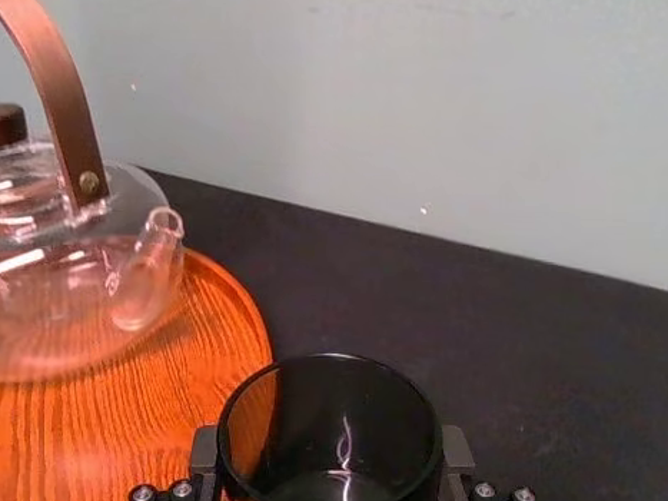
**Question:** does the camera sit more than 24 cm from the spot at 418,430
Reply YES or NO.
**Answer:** NO

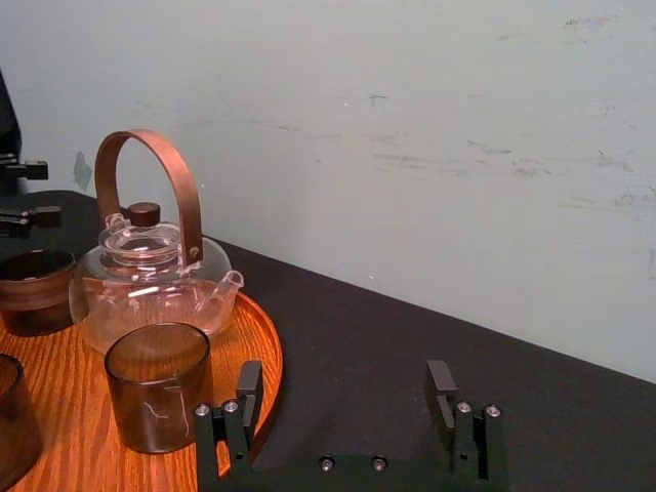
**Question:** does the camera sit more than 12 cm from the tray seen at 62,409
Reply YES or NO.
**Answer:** YES

